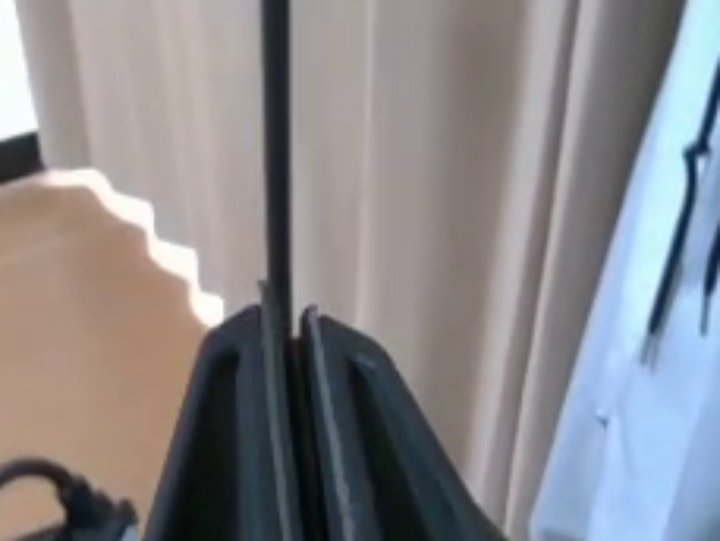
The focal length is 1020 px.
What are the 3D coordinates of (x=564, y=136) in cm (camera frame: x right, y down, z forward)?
(13.4, -8.7, 72.4)

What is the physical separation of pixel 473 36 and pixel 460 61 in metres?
0.020

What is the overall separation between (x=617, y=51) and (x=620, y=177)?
3.43 inches

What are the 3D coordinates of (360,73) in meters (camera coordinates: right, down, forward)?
(-0.003, -0.173, 0.951)

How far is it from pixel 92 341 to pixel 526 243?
95.0 cm

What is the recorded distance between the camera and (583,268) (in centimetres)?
75.2

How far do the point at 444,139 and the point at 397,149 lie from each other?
3.80 inches

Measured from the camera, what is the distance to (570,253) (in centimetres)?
74.6

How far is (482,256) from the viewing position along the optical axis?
2.776 feet

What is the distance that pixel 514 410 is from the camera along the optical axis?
2.862 ft

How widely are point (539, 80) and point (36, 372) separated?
3.339ft

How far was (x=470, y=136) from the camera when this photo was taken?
789mm

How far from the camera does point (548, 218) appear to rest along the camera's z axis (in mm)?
764

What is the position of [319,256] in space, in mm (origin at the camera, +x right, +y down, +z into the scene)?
(-46, -13, 1113)

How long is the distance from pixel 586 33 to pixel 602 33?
1.3 centimetres

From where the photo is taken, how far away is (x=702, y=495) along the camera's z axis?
0.342 metres

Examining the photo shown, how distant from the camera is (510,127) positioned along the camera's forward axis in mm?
776

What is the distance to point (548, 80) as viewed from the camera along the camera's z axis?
0.720 meters
